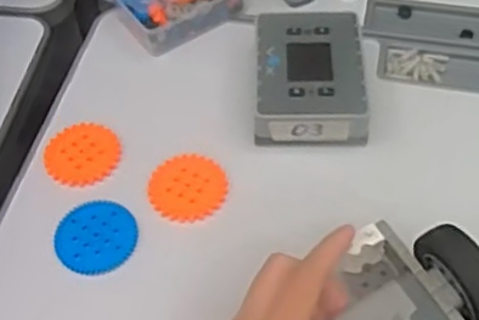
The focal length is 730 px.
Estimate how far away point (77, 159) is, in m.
0.50
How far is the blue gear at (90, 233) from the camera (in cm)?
45.7
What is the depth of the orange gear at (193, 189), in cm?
47.7
